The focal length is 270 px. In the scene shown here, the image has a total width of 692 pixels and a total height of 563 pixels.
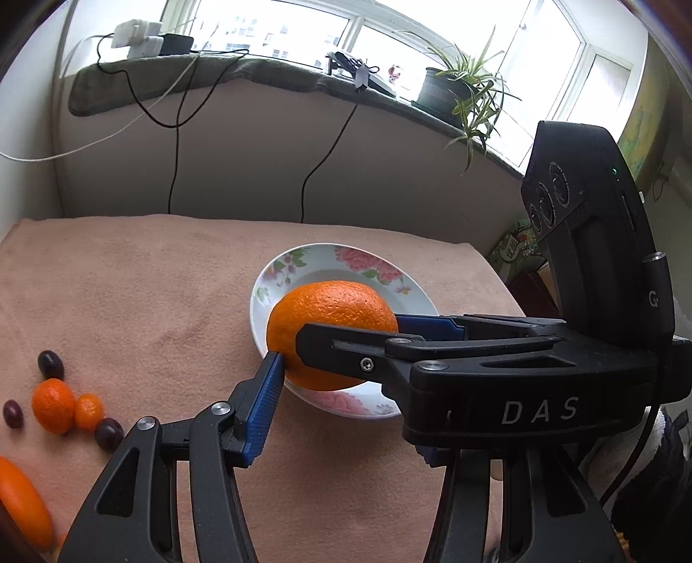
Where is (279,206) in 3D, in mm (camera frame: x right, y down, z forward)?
(-110, -145, 450)

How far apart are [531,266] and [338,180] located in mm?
697

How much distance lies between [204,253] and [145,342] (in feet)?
0.377

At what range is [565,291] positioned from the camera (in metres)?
0.089

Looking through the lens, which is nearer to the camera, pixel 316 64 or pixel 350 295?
pixel 350 295

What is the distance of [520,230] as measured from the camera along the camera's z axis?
71.4 cm

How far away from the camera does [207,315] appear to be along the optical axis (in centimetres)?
20.2

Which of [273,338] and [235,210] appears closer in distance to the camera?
[273,338]

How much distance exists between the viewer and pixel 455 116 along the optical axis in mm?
438

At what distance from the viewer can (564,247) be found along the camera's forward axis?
8.2 cm

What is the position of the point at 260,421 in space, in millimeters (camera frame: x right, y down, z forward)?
(-27, 45, 80)

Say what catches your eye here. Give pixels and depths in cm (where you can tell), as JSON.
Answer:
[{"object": "tangerine", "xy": [53, 405]}, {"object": "kumquat", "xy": [89, 412]}, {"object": "plate", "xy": [303, 269], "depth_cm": 24.9}, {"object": "plant", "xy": [467, 91], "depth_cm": 35.1}]

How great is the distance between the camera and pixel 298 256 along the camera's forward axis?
249 millimetres

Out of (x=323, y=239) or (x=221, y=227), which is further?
(x=323, y=239)

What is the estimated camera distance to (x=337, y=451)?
0.162 meters

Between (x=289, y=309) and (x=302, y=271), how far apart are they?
0.414ft

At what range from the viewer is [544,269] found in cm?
65.6

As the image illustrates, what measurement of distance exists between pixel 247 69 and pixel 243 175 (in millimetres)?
175
